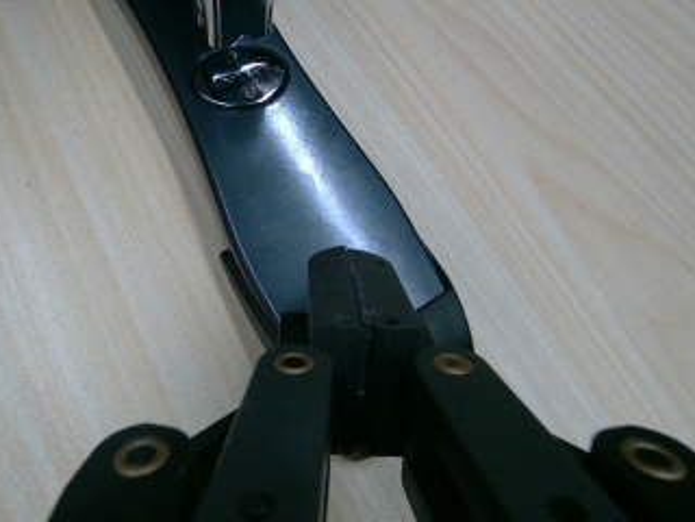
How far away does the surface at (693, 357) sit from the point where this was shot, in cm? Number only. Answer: 15
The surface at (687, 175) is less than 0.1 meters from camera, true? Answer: no
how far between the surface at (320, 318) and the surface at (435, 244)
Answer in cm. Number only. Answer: 7
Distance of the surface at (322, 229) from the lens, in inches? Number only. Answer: 5
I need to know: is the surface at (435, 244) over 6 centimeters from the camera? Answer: yes
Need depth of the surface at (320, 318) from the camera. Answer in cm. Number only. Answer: 8
